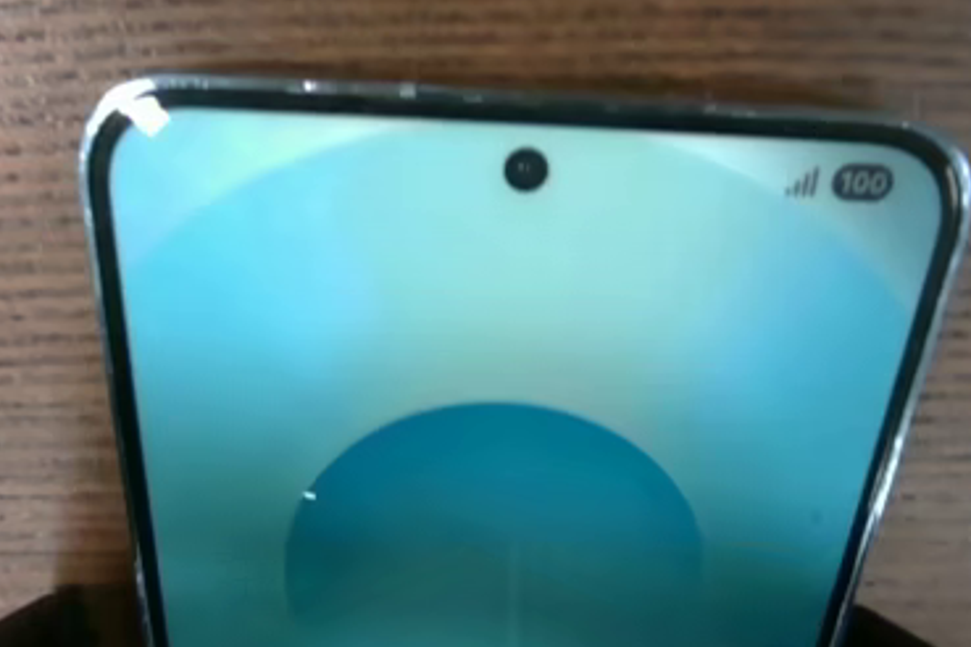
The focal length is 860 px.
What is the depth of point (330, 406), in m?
0.07
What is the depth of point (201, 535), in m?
0.08
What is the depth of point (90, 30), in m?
0.07
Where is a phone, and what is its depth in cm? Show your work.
Pixel: (519, 327)
Opposite edges: (118, 441), (894, 472)
Apparent span = sqrt((894 - 118)**2 + (472 - 441)**2) = 777 px
True span ~ 7.1 cm
Distance from the camera = focal length * true span / apparent span = 860 * 7.1 / 777 = 7.9 cm
